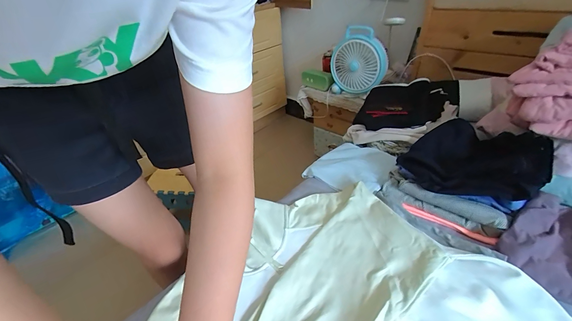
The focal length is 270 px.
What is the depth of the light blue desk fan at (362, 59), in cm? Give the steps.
Edge pixels: (359, 25), (359, 94)
True span ≈ 26.7 cm
Apparent span = 94 - 25 = 69 px
Depth = focal length · true span / apparent span = 270 · 26.7 / 69 = 104.5 cm
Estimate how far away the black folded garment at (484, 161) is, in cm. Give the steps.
Edge pixels: (397, 158), (552, 177)
True span ≈ 32.9 cm
Apparent span = √((552 - 397)² + (177 - 158)²) = 156 px
Depth = focal length · true span / apparent span = 270 · 32.9 / 156 = 56.9 cm
